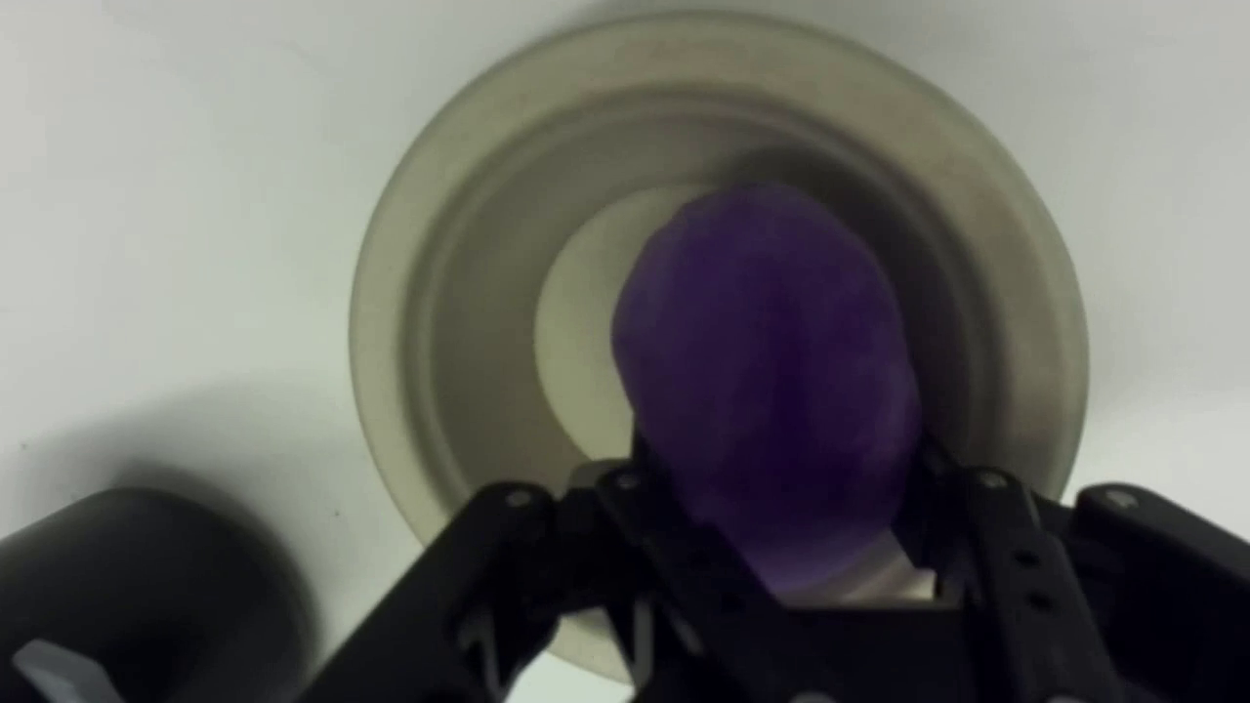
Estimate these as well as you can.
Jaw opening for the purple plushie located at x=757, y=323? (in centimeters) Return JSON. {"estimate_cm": 5.4}
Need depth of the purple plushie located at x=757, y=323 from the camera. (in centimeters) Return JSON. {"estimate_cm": 13.0}
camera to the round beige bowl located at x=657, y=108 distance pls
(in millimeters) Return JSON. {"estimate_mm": 138}
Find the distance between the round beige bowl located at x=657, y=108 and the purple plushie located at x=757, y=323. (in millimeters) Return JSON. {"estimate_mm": 46}
